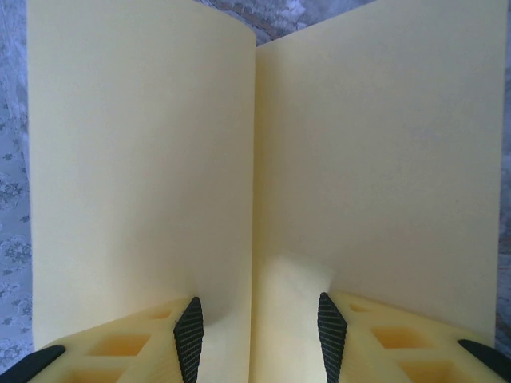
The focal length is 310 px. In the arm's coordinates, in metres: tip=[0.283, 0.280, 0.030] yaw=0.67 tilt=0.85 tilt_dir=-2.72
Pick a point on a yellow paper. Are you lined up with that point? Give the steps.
Yellow paper: at (142, 84)
Where the gripper would land if lowered straight down: (297, 288)
Offset right in the picture ~ -0.024 m
Offset up in the picture ~ 0.065 m
Picture right, in the arm's axes = (cos(yaw), sin(yaw)) = (cos(0.67), sin(0.67)) = (0.784, 0.621)
Picture up, in the arm's axes = (-sin(yaw), cos(yaw)) = (-0.621, 0.784)
Move = offset right * picture right + offset up * picture up = -0.024 * (0.784, 0.621) + 0.065 * (-0.621, 0.784) = (-0.059, 0.036) m
Goal = tip + move = (0.283, 0.280) + (-0.059, 0.036) = (0.224, 0.316) m
Distance to move = sqrt((-0.059)**2 + 0.036**2) = 0.069 m
Lined up (within 0.02 m)? 0.069 >= 0.02, so no
